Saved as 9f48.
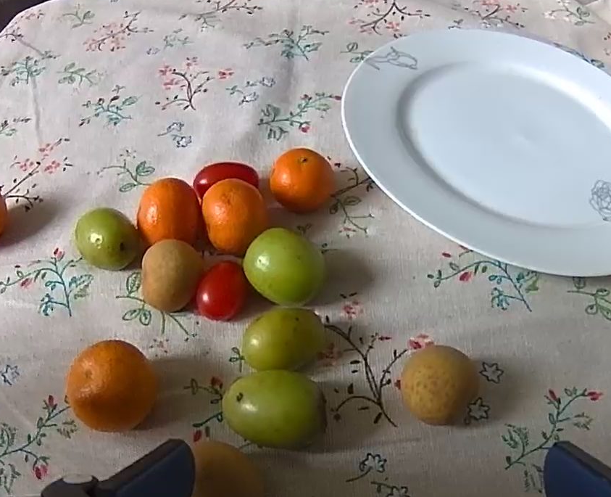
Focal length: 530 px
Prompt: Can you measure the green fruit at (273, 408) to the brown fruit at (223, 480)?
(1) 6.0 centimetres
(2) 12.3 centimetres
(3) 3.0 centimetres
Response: (3)

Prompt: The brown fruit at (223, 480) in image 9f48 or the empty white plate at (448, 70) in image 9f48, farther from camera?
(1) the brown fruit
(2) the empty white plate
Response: (2)

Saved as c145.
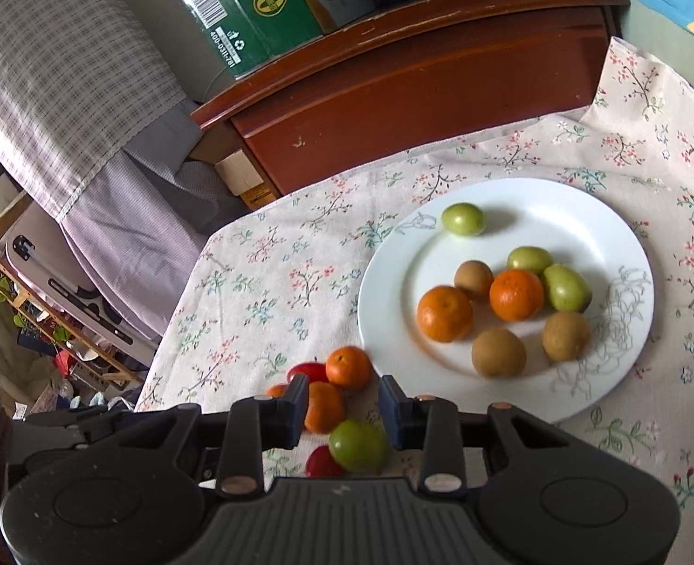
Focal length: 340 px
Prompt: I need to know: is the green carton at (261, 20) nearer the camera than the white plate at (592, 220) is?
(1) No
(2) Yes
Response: (1)

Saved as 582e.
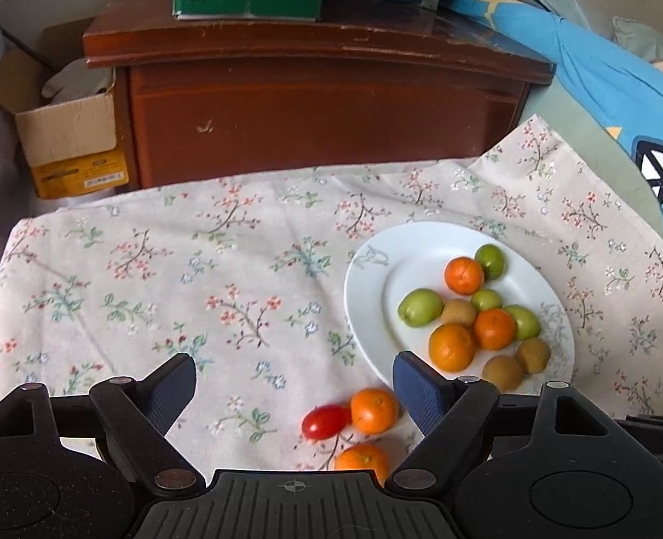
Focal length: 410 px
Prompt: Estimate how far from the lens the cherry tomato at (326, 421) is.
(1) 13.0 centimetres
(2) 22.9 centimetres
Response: (2)

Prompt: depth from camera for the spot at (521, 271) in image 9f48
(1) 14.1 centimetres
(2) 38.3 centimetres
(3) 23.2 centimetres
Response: (3)

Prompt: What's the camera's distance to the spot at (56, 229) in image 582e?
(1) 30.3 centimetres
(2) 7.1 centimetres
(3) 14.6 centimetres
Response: (1)

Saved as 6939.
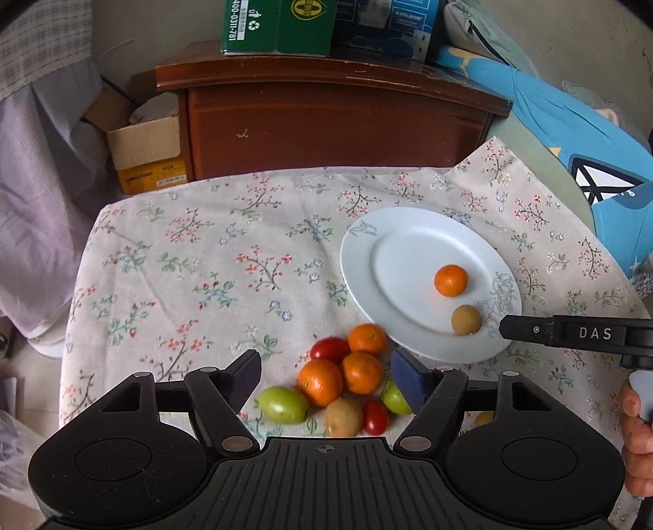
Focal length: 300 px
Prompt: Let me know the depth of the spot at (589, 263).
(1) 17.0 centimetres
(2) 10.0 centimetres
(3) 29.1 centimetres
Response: (3)

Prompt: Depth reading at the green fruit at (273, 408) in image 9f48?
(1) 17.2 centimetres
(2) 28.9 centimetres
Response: (1)

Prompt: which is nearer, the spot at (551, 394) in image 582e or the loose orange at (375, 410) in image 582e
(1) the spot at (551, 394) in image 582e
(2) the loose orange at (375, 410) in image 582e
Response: (1)

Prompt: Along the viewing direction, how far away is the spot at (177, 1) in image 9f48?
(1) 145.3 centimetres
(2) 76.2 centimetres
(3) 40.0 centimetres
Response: (3)

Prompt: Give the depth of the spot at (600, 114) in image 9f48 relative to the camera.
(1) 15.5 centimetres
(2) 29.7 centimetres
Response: (2)

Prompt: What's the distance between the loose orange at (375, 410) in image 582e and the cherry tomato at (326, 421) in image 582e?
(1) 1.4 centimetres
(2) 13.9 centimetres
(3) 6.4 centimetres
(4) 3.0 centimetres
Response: (4)

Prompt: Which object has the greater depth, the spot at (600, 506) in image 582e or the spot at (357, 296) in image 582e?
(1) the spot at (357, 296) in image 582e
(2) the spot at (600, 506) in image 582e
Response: (1)

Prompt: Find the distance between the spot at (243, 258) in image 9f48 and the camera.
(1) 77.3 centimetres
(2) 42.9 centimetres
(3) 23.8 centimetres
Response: (3)

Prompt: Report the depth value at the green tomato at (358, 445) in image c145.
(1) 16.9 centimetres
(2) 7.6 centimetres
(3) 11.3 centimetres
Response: (1)

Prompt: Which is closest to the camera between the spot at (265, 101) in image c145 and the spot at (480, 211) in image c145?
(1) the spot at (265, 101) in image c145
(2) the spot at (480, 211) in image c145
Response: (2)

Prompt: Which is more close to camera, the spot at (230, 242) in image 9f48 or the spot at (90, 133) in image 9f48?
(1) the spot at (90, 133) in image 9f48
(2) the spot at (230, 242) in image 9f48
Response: (2)

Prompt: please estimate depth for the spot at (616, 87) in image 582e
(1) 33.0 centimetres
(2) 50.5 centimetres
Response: (1)

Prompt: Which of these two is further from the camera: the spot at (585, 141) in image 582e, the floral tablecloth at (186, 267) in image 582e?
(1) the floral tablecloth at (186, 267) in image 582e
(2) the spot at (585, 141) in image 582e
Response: (2)

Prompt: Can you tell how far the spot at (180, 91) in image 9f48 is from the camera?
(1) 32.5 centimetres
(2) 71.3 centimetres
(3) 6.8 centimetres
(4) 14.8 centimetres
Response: (1)

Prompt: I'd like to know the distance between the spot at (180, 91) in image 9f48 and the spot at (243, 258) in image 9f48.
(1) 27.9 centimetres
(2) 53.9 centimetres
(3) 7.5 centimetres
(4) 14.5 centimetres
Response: (4)

